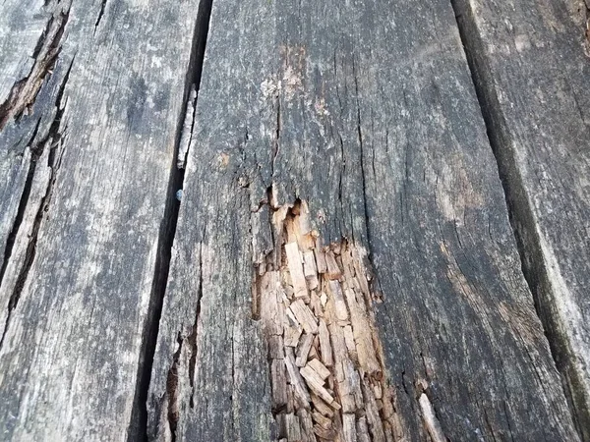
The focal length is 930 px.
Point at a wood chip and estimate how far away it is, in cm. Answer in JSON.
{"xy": [296, 377], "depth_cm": 35.9}
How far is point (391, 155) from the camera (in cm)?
40.9
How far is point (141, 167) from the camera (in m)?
0.409
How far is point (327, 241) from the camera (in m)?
0.385
